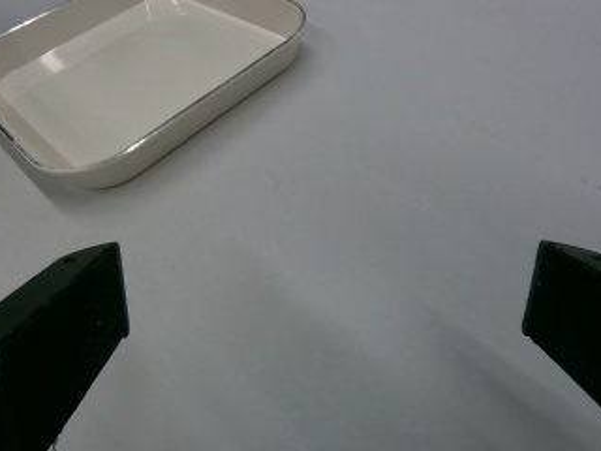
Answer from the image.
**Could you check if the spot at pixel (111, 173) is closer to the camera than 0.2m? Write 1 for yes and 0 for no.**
1

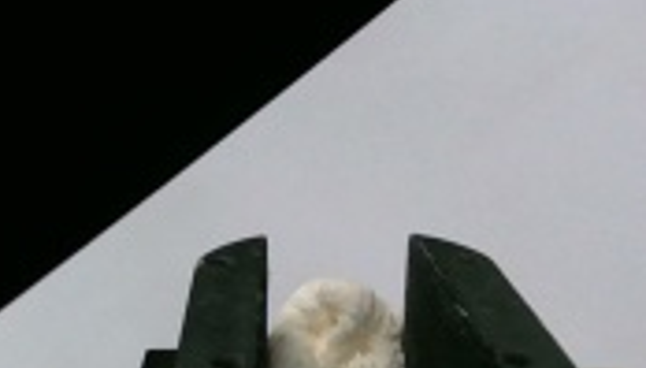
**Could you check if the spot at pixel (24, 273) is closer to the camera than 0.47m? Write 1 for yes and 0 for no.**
0

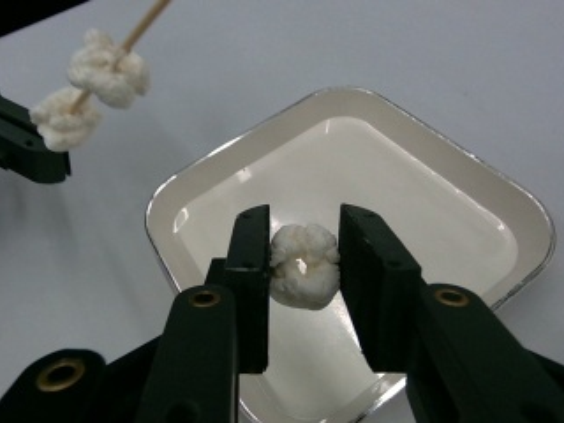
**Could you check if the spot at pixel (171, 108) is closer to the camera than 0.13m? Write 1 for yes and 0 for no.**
0

